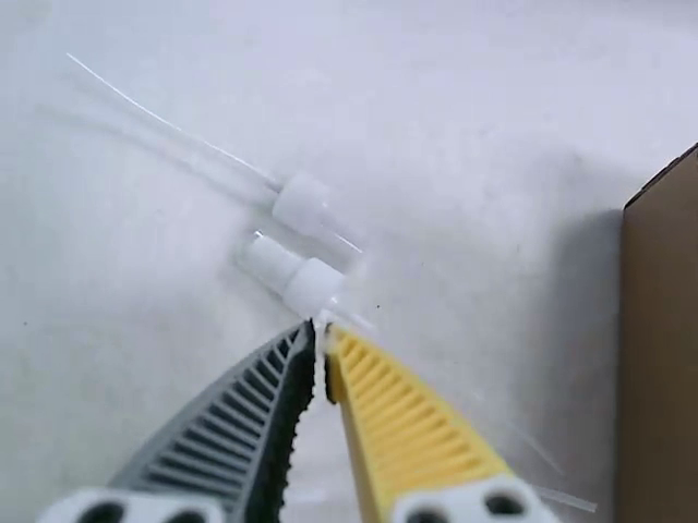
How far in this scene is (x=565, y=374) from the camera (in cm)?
20.6

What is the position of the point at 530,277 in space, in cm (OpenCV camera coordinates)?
(8.2, 0.5, 22.3)

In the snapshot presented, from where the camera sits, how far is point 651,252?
21.1 cm

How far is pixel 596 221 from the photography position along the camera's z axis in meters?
0.24

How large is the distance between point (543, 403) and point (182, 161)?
19.5cm

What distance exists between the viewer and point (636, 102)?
26.9 centimetres

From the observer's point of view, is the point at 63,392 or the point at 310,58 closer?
the point at 63,392

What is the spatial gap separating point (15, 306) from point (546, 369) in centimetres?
21.9

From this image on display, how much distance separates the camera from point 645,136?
0.26 metres

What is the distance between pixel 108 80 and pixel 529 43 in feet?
0.76

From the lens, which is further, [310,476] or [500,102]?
[500,102]

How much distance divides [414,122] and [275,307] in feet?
0.41

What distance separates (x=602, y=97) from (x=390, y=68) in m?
0.12

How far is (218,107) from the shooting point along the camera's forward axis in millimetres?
255

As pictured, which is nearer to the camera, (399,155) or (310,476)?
(310,476)

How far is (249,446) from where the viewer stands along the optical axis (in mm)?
92

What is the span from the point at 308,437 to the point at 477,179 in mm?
145

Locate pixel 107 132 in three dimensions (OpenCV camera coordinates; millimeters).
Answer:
(-119, -66, 243)

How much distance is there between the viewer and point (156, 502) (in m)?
0.08

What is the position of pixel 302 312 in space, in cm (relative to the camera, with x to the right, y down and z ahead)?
(-2.0, 1.9, 20.5)

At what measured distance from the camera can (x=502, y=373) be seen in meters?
0.20
